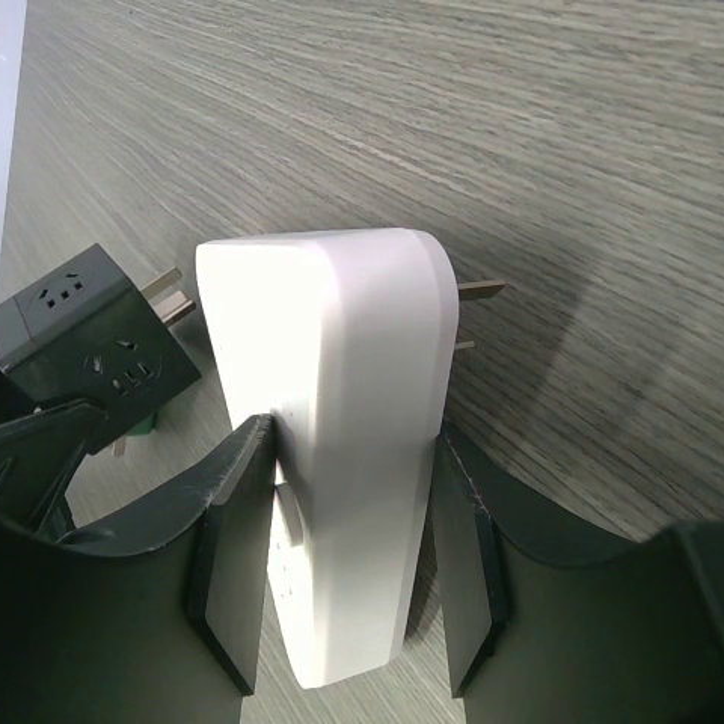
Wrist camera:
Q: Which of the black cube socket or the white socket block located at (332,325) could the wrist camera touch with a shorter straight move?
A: The white socket block.
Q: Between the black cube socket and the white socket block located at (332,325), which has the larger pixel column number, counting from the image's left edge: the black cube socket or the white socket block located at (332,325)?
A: The white socket block.
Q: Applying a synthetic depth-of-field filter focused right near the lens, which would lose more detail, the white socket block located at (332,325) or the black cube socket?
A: The black cube socket.
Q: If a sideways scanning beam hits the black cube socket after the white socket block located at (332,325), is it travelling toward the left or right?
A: Left.
